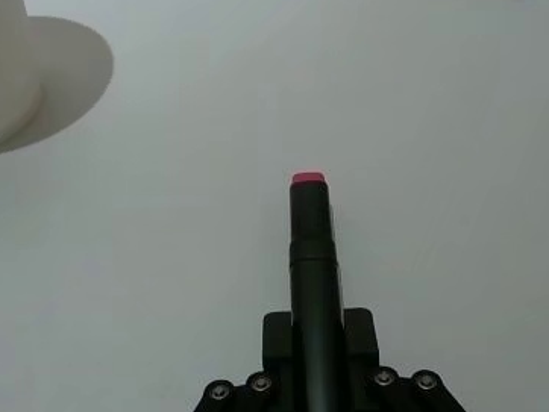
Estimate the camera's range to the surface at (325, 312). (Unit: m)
Roughly 0.163 m from the viewpoint.
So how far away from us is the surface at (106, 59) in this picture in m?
I'd estimate 0.279 m.
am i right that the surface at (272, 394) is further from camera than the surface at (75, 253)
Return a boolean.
False
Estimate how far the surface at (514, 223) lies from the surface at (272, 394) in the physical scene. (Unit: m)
Around 0.132 m, point to point.
